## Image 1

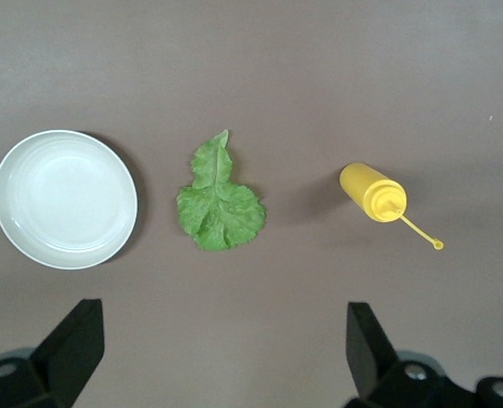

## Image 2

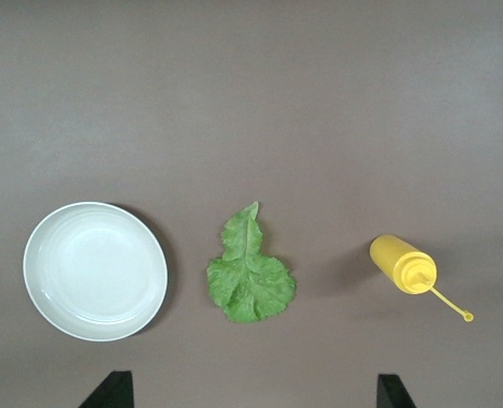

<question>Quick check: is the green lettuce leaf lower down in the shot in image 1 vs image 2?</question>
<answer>no</answer>
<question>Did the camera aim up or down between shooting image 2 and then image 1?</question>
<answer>down</answer>
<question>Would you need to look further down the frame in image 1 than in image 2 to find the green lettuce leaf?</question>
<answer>no</answer>
